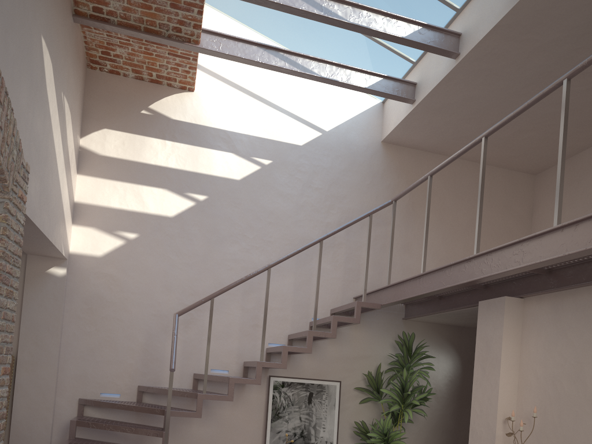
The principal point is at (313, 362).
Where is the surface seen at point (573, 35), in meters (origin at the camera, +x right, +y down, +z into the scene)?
(2.20, -2.77, 4.44)

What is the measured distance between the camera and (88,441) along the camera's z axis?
5.13 m

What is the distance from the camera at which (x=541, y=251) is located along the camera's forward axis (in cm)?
333

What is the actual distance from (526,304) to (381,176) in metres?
3.04

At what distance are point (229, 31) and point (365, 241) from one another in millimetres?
2918

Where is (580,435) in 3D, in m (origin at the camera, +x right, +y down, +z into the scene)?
(1.94, 0.54, 3.81)

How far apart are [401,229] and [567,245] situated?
3808mm

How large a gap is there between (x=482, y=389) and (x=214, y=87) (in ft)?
15.0

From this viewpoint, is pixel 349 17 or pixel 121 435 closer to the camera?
pixel 349 17

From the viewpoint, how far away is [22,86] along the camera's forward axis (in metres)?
3.55

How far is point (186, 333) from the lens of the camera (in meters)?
6.01

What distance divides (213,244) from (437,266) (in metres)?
2.92

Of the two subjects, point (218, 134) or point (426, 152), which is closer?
point (218, 134)

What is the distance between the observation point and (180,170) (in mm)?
6000

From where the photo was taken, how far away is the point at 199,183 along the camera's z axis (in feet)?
19.9

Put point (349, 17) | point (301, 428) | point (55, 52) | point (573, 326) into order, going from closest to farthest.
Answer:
1. point (573, 326)
2. point (55, 52)
3. point (349, 17)
4. point (301, 428)

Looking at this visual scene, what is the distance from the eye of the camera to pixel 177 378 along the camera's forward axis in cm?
598

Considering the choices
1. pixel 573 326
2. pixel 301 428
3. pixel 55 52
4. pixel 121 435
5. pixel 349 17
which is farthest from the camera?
pixel 301 428

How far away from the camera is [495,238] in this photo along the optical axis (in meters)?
7.15

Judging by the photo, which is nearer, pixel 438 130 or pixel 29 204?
pixel 29 204

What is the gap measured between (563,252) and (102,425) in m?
4.29

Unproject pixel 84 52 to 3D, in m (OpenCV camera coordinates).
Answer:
(-2.41, -3.25, 5.50)

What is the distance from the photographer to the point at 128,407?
5332 mm
